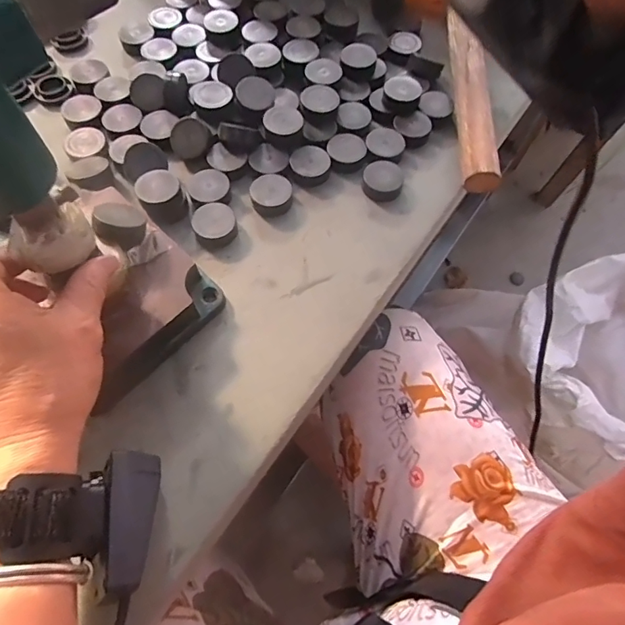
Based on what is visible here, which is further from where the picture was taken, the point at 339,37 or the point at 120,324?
the point at 339,37

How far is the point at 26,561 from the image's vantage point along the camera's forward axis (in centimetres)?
19.1

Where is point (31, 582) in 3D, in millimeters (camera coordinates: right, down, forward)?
(-114, 109, 188)

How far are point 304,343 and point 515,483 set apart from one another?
0.187 meters

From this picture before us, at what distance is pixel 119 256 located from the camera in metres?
0.302

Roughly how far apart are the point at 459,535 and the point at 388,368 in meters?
0.128

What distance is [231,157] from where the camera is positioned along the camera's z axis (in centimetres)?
38.2

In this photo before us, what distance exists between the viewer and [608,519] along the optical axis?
229 millimetres

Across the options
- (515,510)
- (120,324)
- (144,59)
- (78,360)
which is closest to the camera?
(78,360)

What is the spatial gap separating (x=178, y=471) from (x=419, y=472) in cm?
17.4

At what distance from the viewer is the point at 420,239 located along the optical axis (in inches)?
14.50

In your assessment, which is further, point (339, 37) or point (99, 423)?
point (339, 37)

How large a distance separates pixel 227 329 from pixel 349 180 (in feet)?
0.541

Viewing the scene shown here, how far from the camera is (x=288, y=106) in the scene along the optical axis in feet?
1.325

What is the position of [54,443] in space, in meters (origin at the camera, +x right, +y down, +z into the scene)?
(-0.121, 0.061, 0.217)

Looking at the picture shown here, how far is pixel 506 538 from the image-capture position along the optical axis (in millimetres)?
330

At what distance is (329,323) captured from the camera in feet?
1.091

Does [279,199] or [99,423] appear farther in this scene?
[279,199]

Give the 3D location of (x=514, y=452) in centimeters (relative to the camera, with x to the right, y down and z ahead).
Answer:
(15.5, 10.7, 35.7)

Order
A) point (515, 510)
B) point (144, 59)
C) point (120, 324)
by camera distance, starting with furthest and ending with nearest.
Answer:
point (144, 59) → point (515, 510) → point (120, 324)

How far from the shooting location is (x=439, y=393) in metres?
0.353

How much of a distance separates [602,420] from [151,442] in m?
0.482

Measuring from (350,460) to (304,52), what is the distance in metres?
0.366
